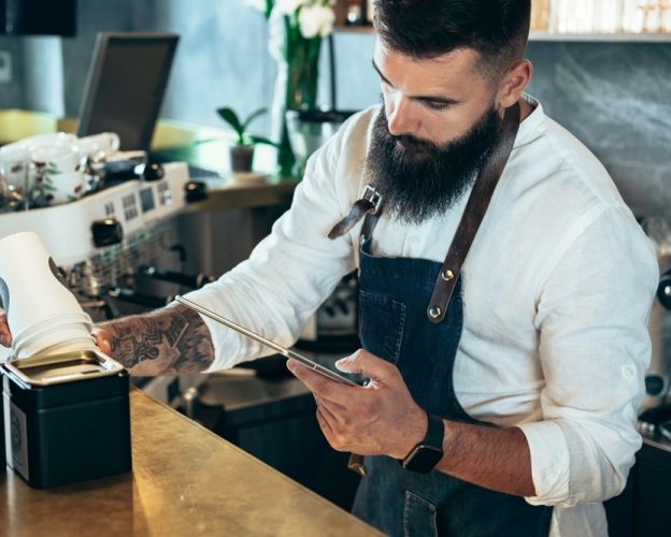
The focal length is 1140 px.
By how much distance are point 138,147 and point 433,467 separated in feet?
6.75

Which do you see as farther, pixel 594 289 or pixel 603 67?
pixel 603 67

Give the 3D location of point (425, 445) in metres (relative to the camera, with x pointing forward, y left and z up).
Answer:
(1.52, -0.12, -0.24)

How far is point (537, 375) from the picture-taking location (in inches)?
68.1

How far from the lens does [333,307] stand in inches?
124

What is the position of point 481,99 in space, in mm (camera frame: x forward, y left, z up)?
(1654, -212, 247)

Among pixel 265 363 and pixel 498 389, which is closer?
pixel 498 389

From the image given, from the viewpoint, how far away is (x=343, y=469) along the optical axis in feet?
10.2

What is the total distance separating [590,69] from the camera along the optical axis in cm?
296

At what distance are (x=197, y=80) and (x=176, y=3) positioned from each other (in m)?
0.36

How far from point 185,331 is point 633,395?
70 centimetres

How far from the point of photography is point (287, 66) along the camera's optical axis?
354 cm

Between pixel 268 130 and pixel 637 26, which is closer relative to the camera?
pixel 637 26

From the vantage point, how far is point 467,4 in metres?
1.56

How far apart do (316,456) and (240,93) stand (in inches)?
81.6

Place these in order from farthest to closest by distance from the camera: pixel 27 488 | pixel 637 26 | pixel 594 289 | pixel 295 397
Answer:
pixel 295 397
pixel 637 26
pixel 594 289
pixel 27 488

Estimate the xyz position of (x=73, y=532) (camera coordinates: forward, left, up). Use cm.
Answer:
(119, 27, -28)

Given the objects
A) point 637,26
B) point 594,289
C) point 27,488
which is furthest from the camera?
point 637,26

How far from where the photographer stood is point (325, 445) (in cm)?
310

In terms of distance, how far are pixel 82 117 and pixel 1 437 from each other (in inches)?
75.5

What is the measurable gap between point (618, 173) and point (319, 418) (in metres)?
1.63

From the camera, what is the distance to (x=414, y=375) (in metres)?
1.81

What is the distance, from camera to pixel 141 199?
2416mm
